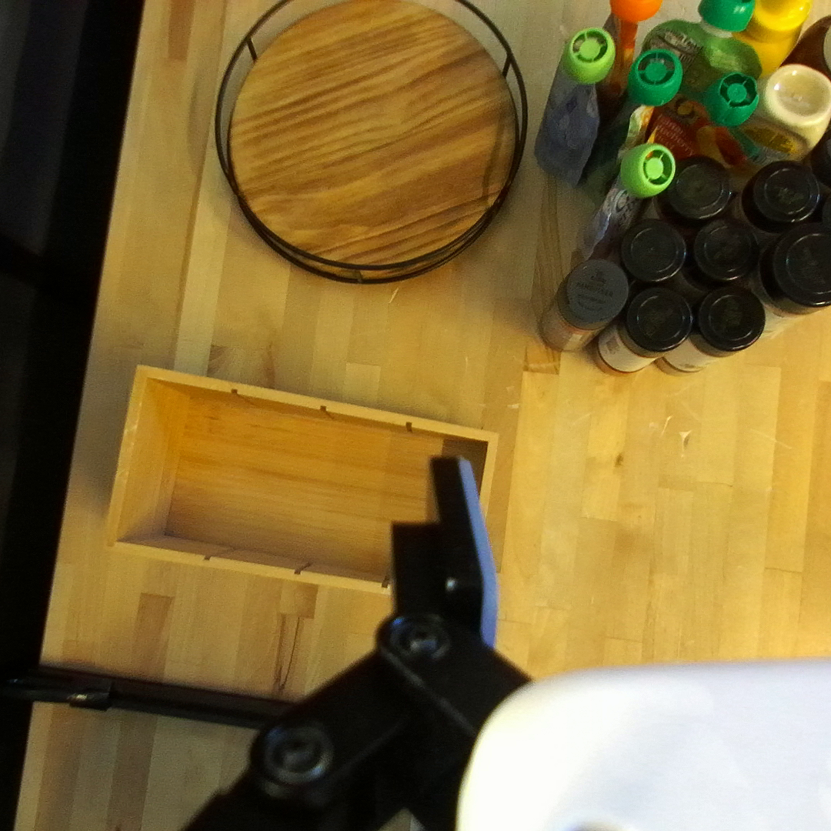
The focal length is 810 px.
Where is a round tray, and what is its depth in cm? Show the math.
Position in the image: (369, 116)
Edges: (215, 141), (524, 141)
Size in the image = 524 - 215 = 309 px
Real size ≈ 24.9 cm
Depth = focal length · real size / size in the image = 810 · 24.9 / 309 = 65.3 cm
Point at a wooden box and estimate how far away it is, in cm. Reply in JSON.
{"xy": [271, 477], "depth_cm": 63.9}
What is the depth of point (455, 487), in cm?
13.2
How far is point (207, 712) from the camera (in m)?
0.617
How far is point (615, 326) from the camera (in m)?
0.548
